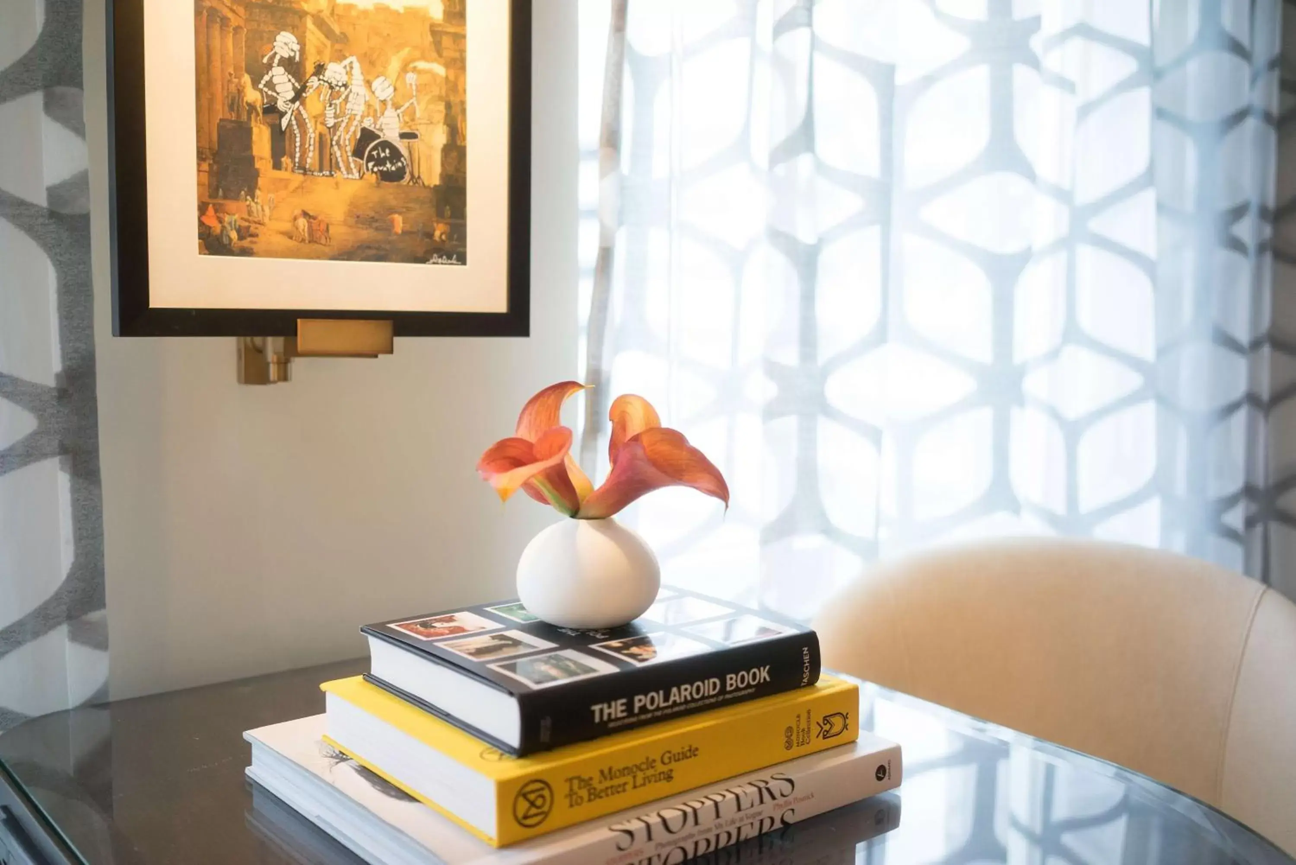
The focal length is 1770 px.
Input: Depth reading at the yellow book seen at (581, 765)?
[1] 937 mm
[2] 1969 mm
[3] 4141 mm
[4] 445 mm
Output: [1] 937 mm
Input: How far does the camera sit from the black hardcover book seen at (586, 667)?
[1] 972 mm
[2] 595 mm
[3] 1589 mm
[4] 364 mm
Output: [1] 972 mm
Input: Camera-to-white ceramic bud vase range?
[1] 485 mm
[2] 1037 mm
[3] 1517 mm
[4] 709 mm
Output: [2] 1037 mm
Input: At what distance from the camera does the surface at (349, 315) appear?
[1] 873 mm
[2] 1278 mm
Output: [2] 1278 mm
